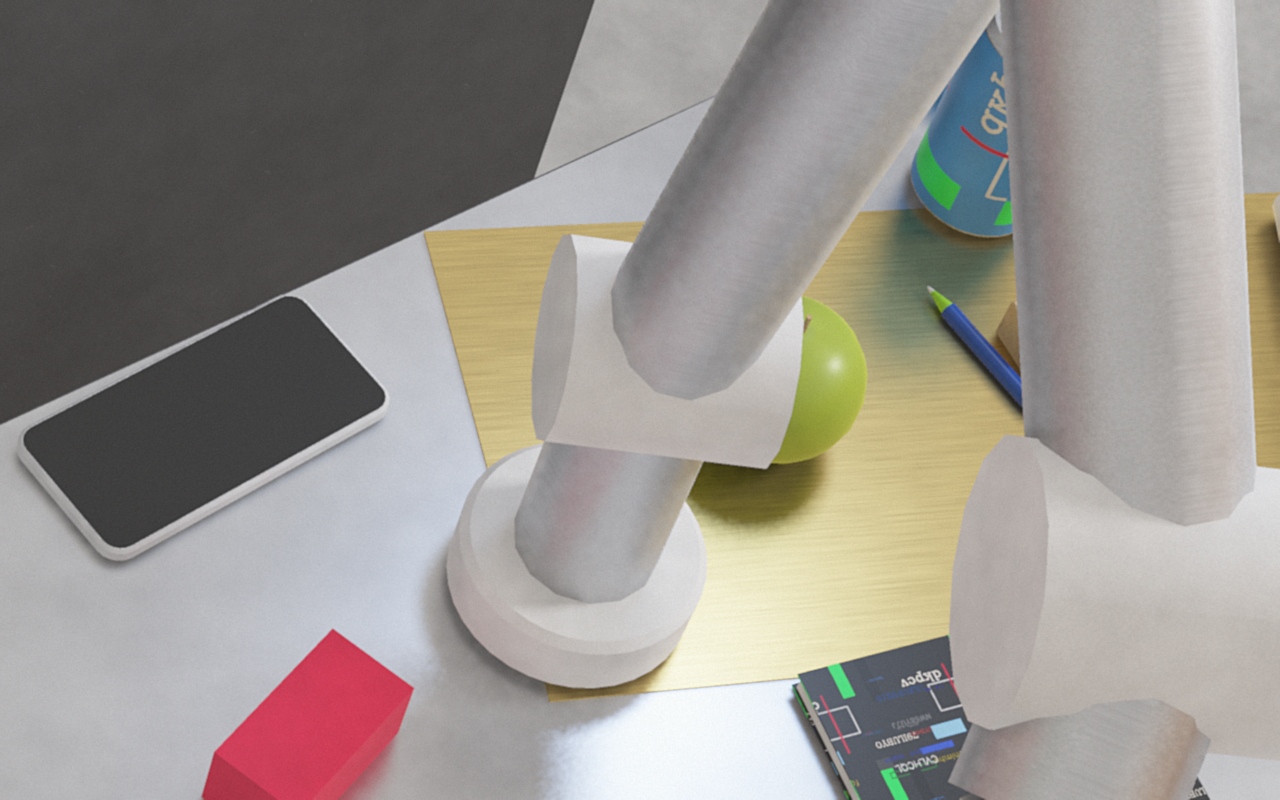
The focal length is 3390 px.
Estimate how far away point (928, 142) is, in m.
1.652
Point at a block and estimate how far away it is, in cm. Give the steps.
Pixel: (312, 729)
Edges: (263, 700), (351, 783)
Span in pixels = √((351 - 263)² + (783 - 700)²) = 121 px
Actual span ≈ 5.1 cm
Depth = focal length · actual span / span in pixels = 3390 · 5.1 / 121 = 142.9 cm
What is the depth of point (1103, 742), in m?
0.928
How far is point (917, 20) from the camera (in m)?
1.045
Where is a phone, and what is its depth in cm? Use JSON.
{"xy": [201, 426], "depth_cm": 147.8}
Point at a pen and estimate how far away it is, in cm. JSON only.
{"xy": [979, 346], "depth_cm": 161.5}
